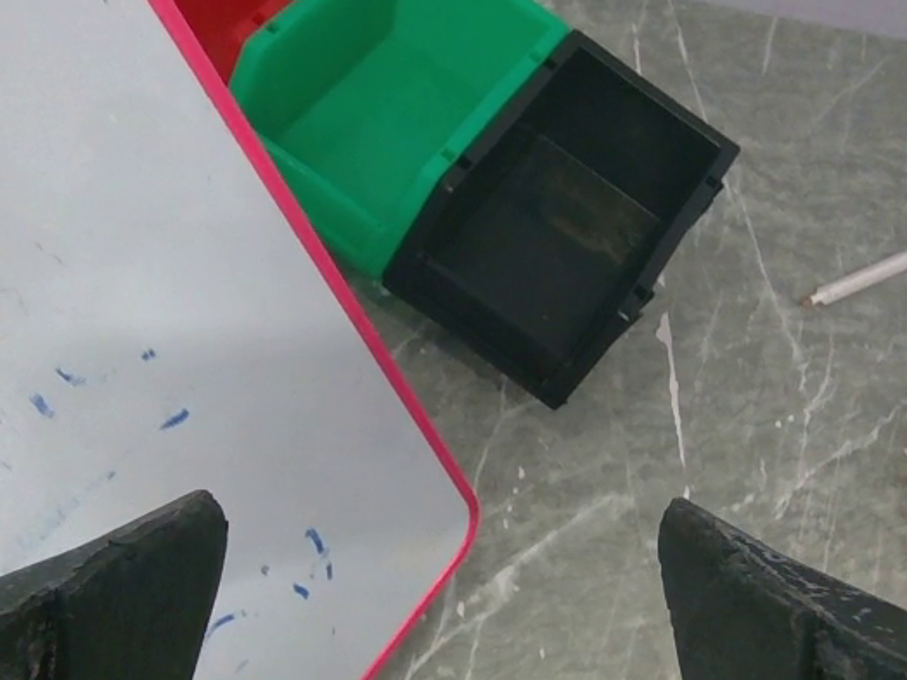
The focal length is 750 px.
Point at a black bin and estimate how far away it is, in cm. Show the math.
Location: (559, 211)
Endpoints: (469, 344), (656, 88)
Size in pixels = √((656 - 469)² + (344 - 88)²) = 317 px
Real size ≈ 18.4 cm
Depth = focal length · real size / size in pixels = 750 · 18.4 / 317 = 43.5 cm
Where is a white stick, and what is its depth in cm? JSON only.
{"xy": [885, 269], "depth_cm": 51.8}
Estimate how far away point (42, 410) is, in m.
0.196
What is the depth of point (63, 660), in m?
0.090
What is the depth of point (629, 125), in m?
0.451
